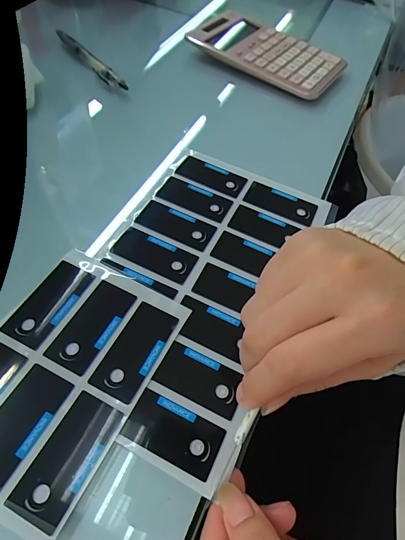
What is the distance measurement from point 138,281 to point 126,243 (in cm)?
3.5

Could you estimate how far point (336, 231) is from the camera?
0.583ft

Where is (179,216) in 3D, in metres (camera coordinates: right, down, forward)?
(-0.018, -0.042, 0.280)

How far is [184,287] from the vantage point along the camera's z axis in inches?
9.52

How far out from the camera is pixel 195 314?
232 millimetres

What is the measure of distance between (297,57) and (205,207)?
10.54 inches

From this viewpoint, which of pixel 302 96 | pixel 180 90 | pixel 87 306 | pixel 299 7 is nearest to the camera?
pixel 87 306

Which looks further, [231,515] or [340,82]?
[340,82]

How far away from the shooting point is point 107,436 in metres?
0.186

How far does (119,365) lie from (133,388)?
0.016m

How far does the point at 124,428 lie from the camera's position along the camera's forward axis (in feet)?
0.620

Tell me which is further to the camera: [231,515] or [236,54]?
[236,54]

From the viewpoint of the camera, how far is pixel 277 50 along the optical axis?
42.2 cm

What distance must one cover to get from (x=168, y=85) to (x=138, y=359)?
0.900m

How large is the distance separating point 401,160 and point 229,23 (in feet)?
2.064

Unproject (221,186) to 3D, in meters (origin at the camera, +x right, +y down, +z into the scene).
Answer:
(0.016, -0.072, 0.301)

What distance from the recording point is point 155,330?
0.221m

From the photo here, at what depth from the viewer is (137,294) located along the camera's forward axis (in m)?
0.234

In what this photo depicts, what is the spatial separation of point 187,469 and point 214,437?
0.070 feet

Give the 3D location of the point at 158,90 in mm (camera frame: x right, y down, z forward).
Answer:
(-121, -491, 959)

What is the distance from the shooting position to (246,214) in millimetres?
288

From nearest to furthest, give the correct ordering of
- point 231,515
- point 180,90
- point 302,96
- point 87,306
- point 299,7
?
point 231,515 → point 87,306 → point 302,96 → point 299,7 → point 180,90

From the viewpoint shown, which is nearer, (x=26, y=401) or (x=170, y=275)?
(x=26, y=401)
